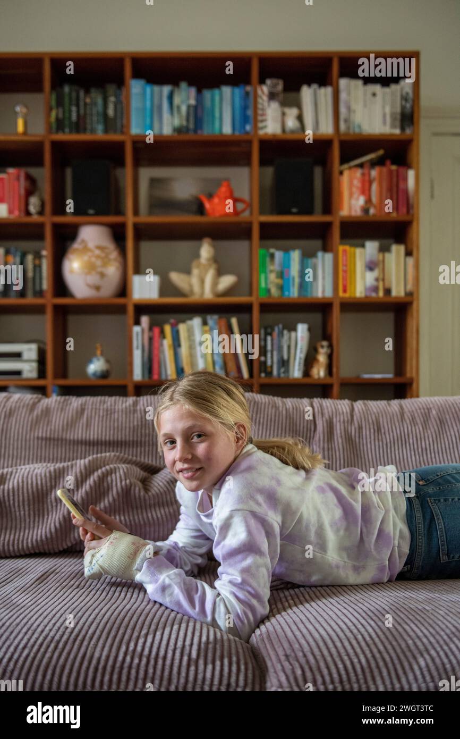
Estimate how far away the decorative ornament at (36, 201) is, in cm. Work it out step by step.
Edge pixels: (35, 190), (35, 216)
Physical span ~ 11.7 cm
Apparent span = 216 - 190 = 26 px
Focal length ~ 600 px
Depth = focal length * physical span / apparent span = 600 * 11.7 / 26 = 270.0 cm
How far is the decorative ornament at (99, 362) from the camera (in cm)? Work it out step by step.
Edge pixels: (98, 344), (98, 379)
Physical span ~ 16.4 cm
Apparent span = 379 - 344 = 35 px
Depth = focal length * physical span / apparent span = 600 * 16.4 / 35 = 281.1 cm
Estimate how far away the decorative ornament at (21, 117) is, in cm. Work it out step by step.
Edge pixels: (20, 103), (22, 134)
Physical span ~ 14.3 cm
Apparent span = sqrt((22 - 20)**2 + (134 - 103)**2) = 31 px
Depth = focal length * physical span / apparent span = 600 * 14.3 / 31 = 276.8 cm
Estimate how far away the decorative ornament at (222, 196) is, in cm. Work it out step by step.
Edge pixels: (199, 201), (248, 201)
Physical span ~ 22.5 cm
Apparent span = 248 - 199 = 49 px
Depth = focal length * physical span / apparent span = 600 * 22.5 / 49 = 275.5 cm
